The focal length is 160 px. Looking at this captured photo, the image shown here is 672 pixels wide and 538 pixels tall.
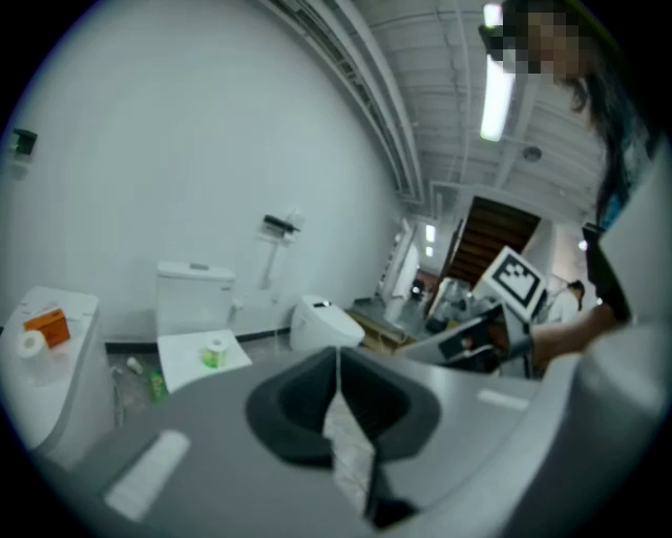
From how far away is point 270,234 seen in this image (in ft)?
3.749

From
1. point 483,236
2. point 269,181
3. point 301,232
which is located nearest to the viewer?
point 269,181

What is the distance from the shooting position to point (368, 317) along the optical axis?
8.041 feet

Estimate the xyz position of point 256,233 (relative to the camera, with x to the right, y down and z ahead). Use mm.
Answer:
(-588, -253, 1055)

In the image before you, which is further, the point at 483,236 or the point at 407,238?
the point at 407,238

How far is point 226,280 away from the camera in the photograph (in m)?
0.669

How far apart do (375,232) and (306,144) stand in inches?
67.97

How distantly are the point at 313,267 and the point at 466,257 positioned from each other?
3.232 meters

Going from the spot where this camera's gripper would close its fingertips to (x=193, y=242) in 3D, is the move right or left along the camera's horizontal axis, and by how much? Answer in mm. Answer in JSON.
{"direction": "left", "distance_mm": 861}

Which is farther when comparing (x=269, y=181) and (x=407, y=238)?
(x=407, y=238)

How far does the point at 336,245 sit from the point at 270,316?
1050 millimetres

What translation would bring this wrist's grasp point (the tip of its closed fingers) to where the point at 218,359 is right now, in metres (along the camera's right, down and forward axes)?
(-0.472, 0.302, 0.370)

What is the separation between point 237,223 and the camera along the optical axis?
3.028 ft

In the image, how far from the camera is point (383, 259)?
126.78 inches

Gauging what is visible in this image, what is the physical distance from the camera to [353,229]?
6.518 ft

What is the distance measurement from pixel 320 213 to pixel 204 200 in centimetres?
98.7

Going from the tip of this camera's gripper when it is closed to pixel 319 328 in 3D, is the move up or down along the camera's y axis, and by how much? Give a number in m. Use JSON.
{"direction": "down", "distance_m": 0.426}

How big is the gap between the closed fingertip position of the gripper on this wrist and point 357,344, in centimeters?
126.9

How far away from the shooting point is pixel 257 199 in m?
0.972

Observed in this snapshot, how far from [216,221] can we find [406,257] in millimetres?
3735

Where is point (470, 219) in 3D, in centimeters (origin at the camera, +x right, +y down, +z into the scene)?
(252.9, -95.0, 242.4)

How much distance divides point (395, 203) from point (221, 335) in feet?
10.341

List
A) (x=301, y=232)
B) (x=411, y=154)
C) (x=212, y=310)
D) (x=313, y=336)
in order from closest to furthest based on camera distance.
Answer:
(x=212, y=310), (x=313, y=336), (x=301, y=232), (x=411, y=154)

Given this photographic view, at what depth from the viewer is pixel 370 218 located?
223.6 centimetres

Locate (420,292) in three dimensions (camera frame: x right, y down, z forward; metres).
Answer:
(2.416, 0.700, 4.315)

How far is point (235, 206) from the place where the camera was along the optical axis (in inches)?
34.39

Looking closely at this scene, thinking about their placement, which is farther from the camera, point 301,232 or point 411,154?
point 411,154
